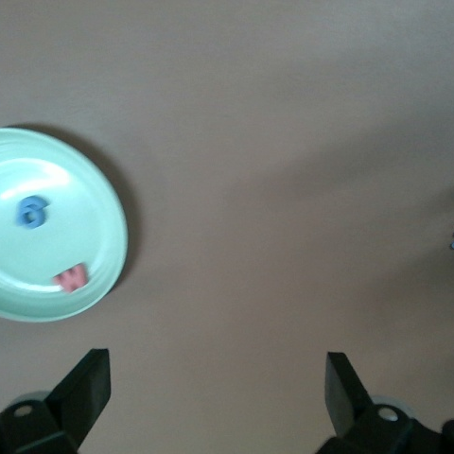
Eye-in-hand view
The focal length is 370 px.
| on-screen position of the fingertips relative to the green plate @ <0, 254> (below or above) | below |
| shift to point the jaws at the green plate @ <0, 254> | 24.6 cm to the left; 1.8 cm up |
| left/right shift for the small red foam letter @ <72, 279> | 17.2 cm to the left |
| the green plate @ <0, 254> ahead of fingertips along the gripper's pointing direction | 22.2 cm |
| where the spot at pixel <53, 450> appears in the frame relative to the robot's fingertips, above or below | below |
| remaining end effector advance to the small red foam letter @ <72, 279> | 22.7 cm |
